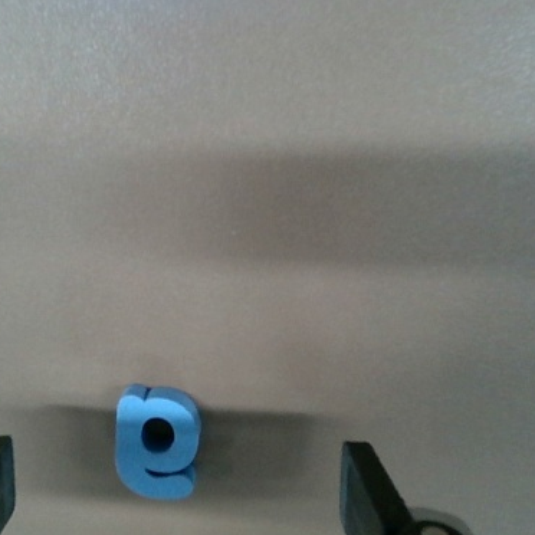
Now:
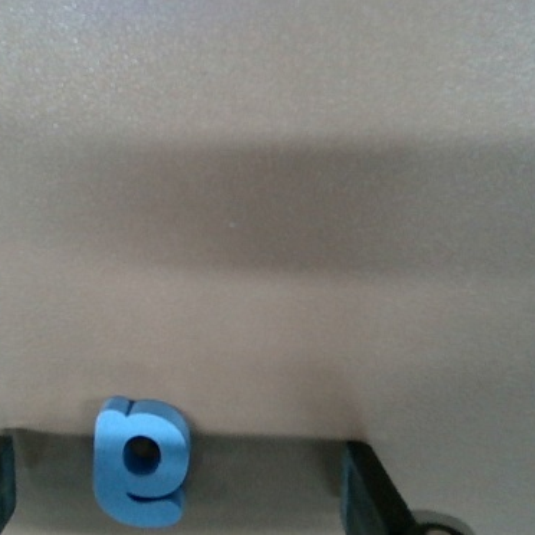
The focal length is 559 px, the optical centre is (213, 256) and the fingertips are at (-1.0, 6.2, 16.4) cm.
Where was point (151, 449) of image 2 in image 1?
[166, 428]
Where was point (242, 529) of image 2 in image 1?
[250, 500]
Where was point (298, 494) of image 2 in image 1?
[302, 466]
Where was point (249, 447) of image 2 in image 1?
[255, 426]
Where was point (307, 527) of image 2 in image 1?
[311, 495]
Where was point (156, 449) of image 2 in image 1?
[170, 429]
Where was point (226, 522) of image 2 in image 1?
[235, 494]
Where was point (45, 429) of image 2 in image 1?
[75, 410]
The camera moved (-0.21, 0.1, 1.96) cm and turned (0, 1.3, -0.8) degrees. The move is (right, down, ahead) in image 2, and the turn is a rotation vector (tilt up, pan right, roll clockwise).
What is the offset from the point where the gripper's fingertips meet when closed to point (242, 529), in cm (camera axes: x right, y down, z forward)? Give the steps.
In image 1: (250, 500)
Lens distortion: small
With the camera's turn undone = (250, 500) rotated by (0, -1.3, 0.8) degrees = (234, 500)
Disparity in y = 500 − 529 = -29 px
Pixels from centre = 500 − 256 = 244 px
Depth = (focal length × move down − pixels from centre × move ahead) ÷ disparity = (559 × 0.1 − 244 × 1.96) ÷ (-29) = (55.9 − 478.24) ÷ (-29) = -422.34 ÷ (-29) = 14.6 cm
Right of the camera = (x − centre x) × depth ÷ focal length = (242 − 213) × 14.6 ÷ 559 = 0.8 cm
Down from the camera = (y − centre y) × depth ÷ focal length = (529 − 256) × 14.6 ÷ 559 = 7.1 cm
Offset = (right, down, depth) − fingertips = (0.8, 7.1, 14.6) − (-1.0, 6.2, 16.4) = (1.8, 0.9, -1.8) cm
Between the fingers? yes
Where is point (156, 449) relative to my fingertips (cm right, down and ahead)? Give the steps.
In image 1: (170, 429)
Lens distortion: small
With the camera's turn undone = (170, 429) rotated by (0, -1.3, 0.8) degrees = (155, 429)
Disparity in y = 429 − 449 = -20 px
Pixels from centre = 429 − 256 = 173 px
Depth = (focal length × move down − pixels from centre × move ahead) ÷ disparity = (559 × 0.1 − 173 × 1.96) ÷ (-20) = (55.9 − 339.08) ÷ (-20) = -283.18 ÷ (-20) = 14.2 cm
Right of the camera = (x − centre x) × depth ÷ focal length = (156 − 213) × 14.2 ÷ 559 = -1.4 cm
Down from the camera = (y − centre y) × depth ÷ focal length = (449 − 256) × 14.2 ÷ 559 = 4.9 cm
Offset = (right, down, depth) − fingertips = (-1.4, 4.9, 14.2) − (-1.0, 6.2, 16.4) = (-0.4, -1.3, -2.2) cm
Between the fingers? maybe
